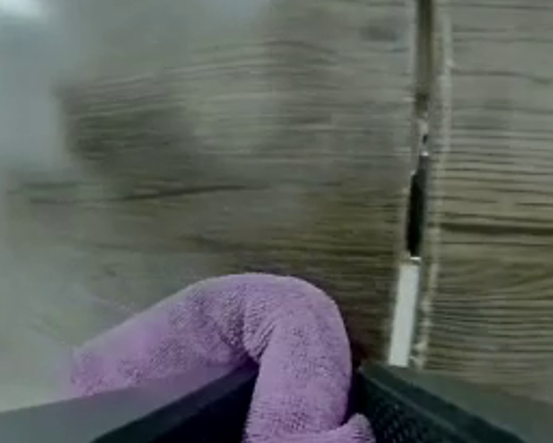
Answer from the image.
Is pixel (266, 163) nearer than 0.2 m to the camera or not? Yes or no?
Yes

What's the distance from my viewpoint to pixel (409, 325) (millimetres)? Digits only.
107

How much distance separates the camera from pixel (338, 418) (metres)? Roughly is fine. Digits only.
0.09

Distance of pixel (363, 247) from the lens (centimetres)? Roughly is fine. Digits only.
11

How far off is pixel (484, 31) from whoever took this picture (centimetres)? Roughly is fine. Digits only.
9

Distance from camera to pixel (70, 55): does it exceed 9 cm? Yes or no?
Yes

